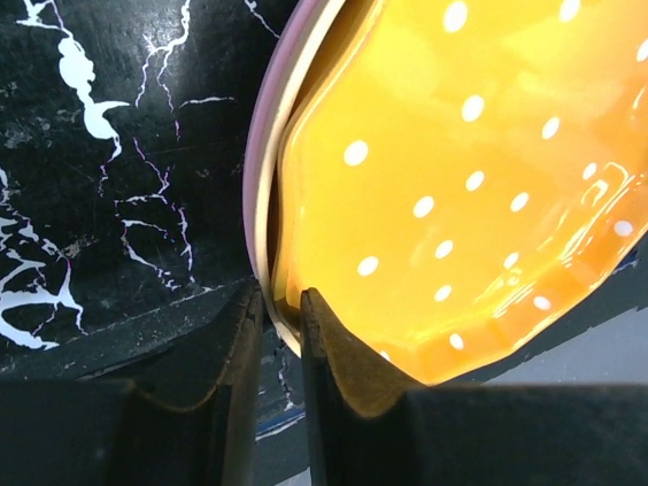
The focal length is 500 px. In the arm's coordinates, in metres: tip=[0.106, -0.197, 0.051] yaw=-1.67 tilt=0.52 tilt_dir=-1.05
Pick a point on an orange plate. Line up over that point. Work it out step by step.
Orange plate: pixel (524, 81)
Where the gripper would land: (233, 230)
Error right in the image ≈ 0.092 m
Error up in the image ≈ 0.051 m
Image right, in the arm's axes = (cos(yaw), sin(yaw)) = (cos(-1.67), sin(-1.67)) = (-0.099, -0.995)
Image up, in the arm's axes = (-sin(yaw), cos(yaw)) = (0.995, -0.099)
Move = error right × image right + error up × image up = 0.092 × (-0.099, -0.995) + 0.051 × (0.995, -0.099) = (0.042, -0.097) m
Goal = tip + move = (0.106, -0.197) + (0.042, -0.097) = (0.148, -0.294) m
Length of the move = √(0.042² + (-0.097)²) = 0.106 m
Already lined up (within 0.02 m)? 0.106 ≥ 0.02, so no
